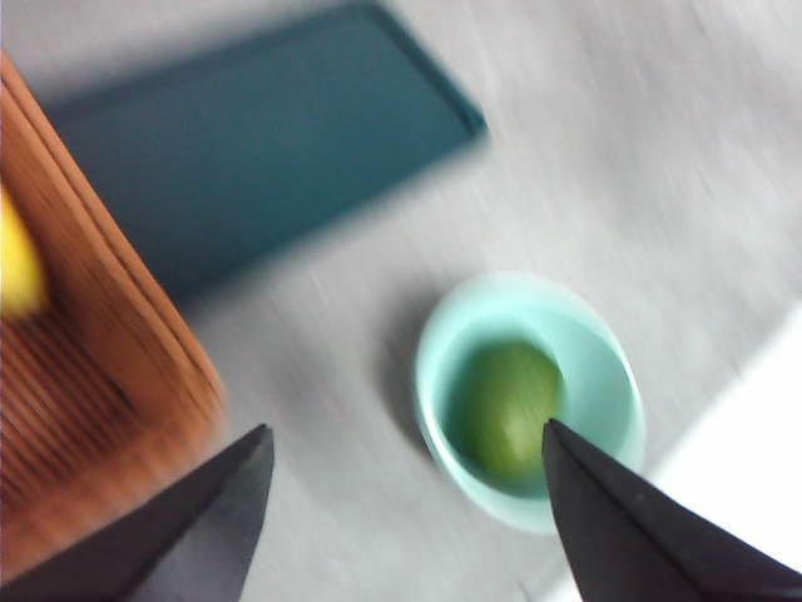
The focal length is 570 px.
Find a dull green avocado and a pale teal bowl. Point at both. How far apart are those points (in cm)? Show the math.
Dull green avocado: pixel (508, 391), depth ≈ 28.5 cm
Pale teal bowl: pixel (499, 306), depth ≈ 31.8 cm
Difference in the image plane ≈ 4.2 cm
Depth difference = 31.8 − 28.5 = 3.3 cm
Straight-line distance = √(difference in the image plane² + depth difference²) = √(4.2² + 3.3²) = 5.3 cm
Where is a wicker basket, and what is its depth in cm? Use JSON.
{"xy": [113, 410], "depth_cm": 27.3}
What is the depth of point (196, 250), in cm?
31.8
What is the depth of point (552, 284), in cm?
38.2
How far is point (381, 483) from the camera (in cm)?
30.2
